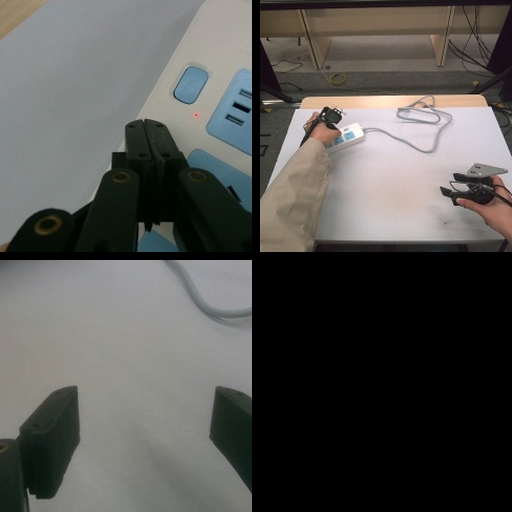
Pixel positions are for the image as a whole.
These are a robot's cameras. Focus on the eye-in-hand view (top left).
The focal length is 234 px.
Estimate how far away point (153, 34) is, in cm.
15.5
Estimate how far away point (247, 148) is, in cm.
9.9
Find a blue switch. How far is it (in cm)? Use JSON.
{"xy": [190, 85], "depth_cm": 11.1}
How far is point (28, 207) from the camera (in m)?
0.158
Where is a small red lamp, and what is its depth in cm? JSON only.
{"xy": [195, 115], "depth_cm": 10.8}
